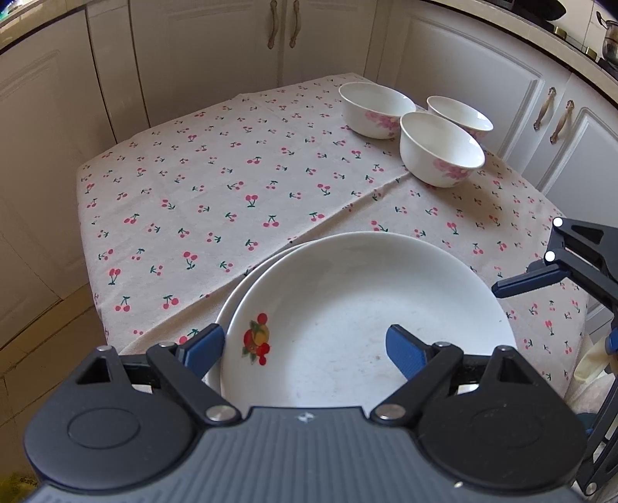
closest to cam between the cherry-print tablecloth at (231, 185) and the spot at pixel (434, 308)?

spot at pixel (434, 308)

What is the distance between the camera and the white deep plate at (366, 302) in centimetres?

18.5

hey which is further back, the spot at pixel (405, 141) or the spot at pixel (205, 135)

spot at pixel (205, 135)

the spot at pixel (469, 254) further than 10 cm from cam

yep

